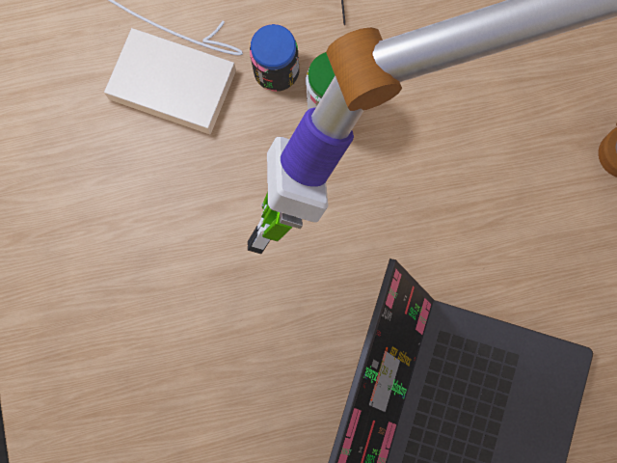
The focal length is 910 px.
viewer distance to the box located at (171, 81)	129 cm
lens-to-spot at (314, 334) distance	124 cm
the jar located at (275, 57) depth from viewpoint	122 cm
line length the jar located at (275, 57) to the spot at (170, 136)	20 cm
